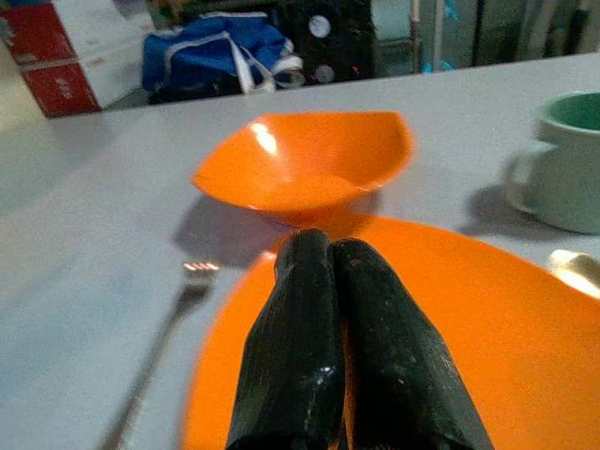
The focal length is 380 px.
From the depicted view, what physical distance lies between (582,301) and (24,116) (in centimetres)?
92.8

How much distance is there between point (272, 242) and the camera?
29.6 cm

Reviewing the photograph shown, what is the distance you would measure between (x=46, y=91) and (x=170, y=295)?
0.72 meters

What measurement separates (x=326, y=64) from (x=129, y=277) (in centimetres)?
70.7

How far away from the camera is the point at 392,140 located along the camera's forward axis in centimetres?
32.5

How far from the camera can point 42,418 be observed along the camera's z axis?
20.8 cm

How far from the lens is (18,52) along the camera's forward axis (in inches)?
28.35

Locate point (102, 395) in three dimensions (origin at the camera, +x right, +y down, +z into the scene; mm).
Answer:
(-111, 98, 212)

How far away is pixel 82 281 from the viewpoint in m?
0.30

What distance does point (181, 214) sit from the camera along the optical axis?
35.9 centimetres

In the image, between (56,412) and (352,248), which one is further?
(56,412)

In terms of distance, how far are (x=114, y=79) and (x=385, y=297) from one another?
881mm

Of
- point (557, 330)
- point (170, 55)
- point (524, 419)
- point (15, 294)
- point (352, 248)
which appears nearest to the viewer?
point (352, 248)

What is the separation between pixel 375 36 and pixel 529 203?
2.446 feet

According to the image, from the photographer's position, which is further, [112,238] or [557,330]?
[112,238]

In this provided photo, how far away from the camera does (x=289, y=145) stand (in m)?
0.37

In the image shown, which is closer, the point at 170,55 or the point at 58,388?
the point at 58,388

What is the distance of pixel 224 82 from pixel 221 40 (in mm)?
74

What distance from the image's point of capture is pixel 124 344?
24.0cm

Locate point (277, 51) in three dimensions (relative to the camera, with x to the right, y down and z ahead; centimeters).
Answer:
(-4.7, -34.5, 77.0)

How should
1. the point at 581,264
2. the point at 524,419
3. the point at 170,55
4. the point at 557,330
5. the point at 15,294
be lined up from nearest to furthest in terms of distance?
the point at 524,419, the point at 557,330, the point at 581,264, the point at 15,294, the point at 170,55

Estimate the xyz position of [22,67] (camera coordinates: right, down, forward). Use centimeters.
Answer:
(-53.8, -29.9, 73.6)

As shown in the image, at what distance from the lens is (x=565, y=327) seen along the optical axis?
194 mm
